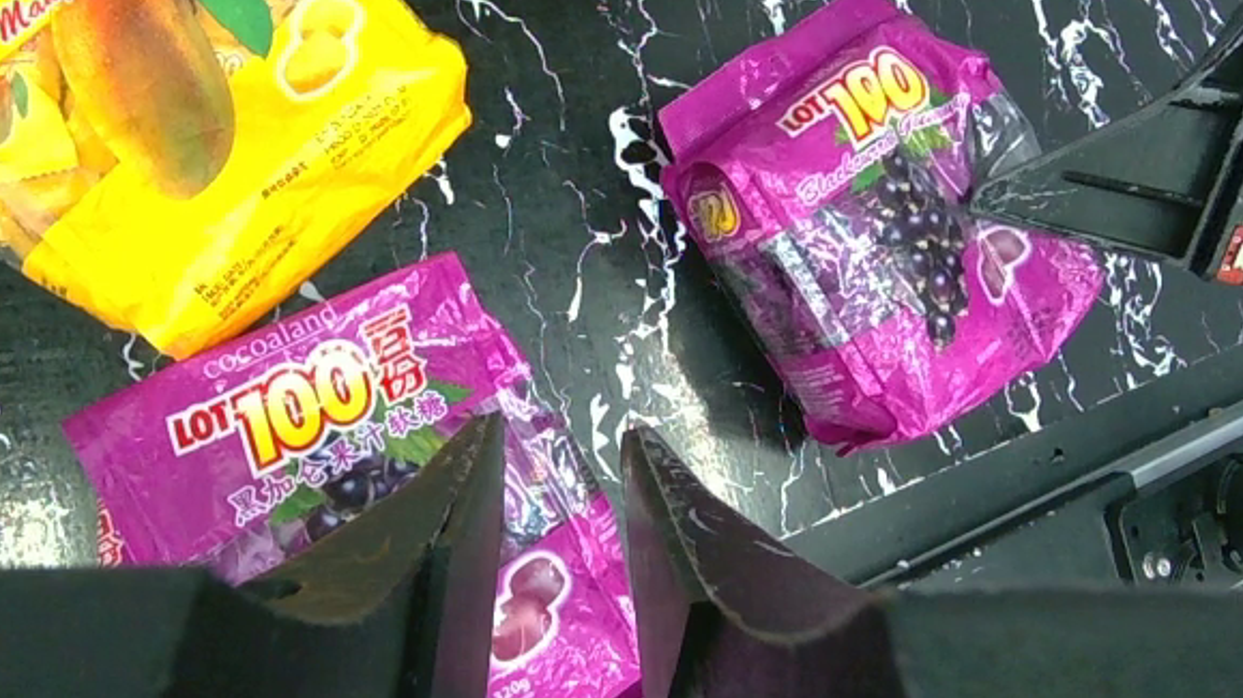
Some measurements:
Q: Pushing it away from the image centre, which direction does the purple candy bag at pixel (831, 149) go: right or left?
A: right
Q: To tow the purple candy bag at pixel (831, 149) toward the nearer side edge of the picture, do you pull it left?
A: no
